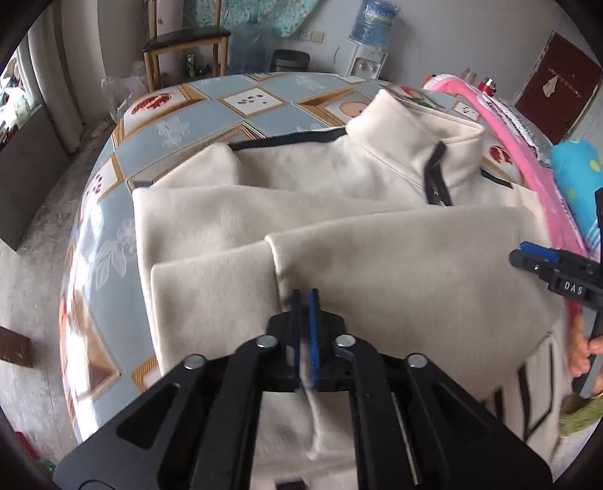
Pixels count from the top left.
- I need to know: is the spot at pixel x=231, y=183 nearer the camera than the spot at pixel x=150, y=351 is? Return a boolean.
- False
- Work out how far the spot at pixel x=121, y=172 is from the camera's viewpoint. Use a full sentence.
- In this image, the depth of the spot at pixel x=121, y=172 is roughly 160 mm.
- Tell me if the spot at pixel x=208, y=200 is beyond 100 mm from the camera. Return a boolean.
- True
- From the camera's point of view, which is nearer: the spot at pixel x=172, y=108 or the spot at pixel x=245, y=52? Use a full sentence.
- Weighing the spot at pixel x=172, y=108 against the spot at pixel x=245, y=52 for camera distance, the nearer is the spot at pixel x=172, y=108.
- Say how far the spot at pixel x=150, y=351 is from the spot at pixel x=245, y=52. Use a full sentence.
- The spot at pixel x=245, y=52 lies at a distance from the spot at pixel x=150, y=351 of about 1634 mm.
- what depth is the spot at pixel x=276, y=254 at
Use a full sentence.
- From the lens, the spot at pixel x=276, y=254 is about 120 mm away.
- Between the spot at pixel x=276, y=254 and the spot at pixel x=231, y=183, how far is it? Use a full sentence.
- The straight-line distance between the spot at pixel x=231, y=183 and the spot at pixel x=276, y=254 is 64 mm.
